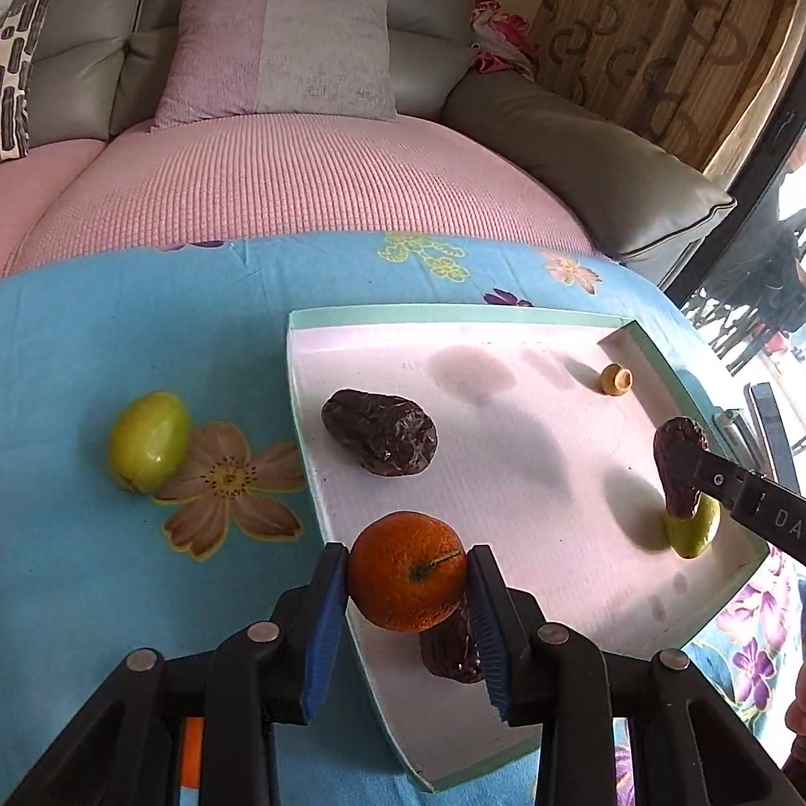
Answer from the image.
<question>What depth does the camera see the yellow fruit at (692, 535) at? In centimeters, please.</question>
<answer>I'd say 20.1 centimeters.</answer>
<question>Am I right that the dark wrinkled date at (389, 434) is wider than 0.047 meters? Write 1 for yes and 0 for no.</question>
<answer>0</answer>
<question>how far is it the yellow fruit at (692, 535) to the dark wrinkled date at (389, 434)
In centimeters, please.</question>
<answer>roughly 19.1 centimeters</answer>
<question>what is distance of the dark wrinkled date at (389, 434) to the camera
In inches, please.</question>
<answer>Looks like 7.0 inches.</answer>
